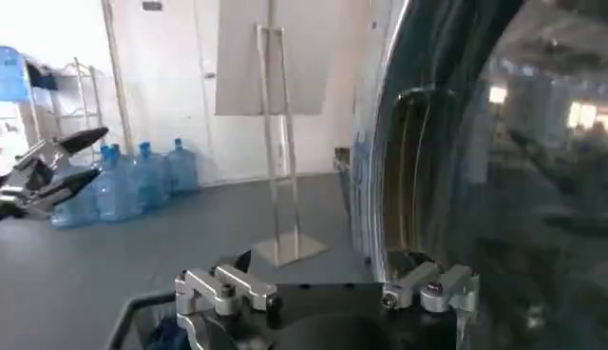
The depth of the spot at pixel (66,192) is 13in.
